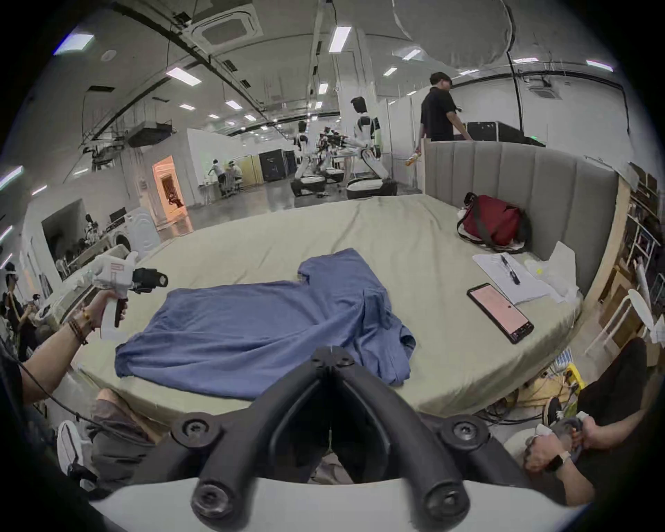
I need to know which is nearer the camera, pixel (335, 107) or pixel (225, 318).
pixel (225, 318)

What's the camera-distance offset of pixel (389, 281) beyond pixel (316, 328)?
about 5.5 inches

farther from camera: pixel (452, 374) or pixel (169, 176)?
pixel (169, 176)

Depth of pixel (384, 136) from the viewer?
about 144.3 inches

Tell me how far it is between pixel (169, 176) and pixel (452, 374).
about 346.0 inches

